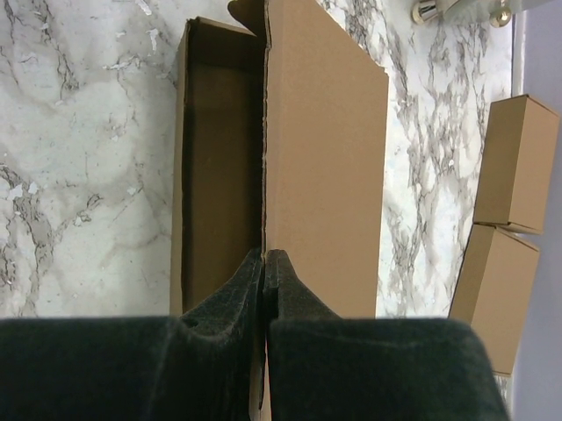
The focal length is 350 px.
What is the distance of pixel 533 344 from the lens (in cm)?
56.2

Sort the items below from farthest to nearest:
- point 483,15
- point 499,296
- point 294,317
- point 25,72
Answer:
point 499,296, point 483,15, point 25,72, point 294,317

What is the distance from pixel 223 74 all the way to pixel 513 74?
48.4 cm

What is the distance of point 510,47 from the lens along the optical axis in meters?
0.53

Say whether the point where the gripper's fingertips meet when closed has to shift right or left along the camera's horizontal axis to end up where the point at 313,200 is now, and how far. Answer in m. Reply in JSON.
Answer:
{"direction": "right", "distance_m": 0.027}

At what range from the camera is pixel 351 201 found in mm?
274

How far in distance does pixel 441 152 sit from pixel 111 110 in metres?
0.40

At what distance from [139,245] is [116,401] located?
0.926 feet

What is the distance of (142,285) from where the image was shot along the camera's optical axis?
0.963 feet

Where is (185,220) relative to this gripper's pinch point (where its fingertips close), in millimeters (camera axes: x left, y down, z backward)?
(77, -11, -149)

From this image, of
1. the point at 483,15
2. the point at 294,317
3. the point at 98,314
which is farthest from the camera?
the point at 483,15

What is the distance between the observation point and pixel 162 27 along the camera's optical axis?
0.29m

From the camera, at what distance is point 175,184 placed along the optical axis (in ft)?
0.97

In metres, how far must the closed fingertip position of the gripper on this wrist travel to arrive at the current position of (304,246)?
0.07

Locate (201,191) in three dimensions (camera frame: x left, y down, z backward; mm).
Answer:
(71, -18, -305)

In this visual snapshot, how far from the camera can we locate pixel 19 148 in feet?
0.82

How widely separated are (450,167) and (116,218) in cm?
41.9

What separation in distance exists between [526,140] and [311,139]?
409 millimetres

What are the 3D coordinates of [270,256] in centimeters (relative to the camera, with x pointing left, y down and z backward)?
(0.5, 1.7, -13.1)

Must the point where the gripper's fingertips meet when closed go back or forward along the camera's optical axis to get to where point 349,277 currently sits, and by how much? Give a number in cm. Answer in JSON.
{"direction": "forward", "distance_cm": 12.9}

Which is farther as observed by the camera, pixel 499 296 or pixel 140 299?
pixel 499 296

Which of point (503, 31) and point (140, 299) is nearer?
point (140, 299)

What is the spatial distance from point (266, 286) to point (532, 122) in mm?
530

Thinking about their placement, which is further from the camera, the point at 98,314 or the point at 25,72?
the point at 98,314

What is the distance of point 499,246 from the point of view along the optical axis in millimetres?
481

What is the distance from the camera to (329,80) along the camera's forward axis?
232mm

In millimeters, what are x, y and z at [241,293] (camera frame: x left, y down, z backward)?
(11, 22, -94)
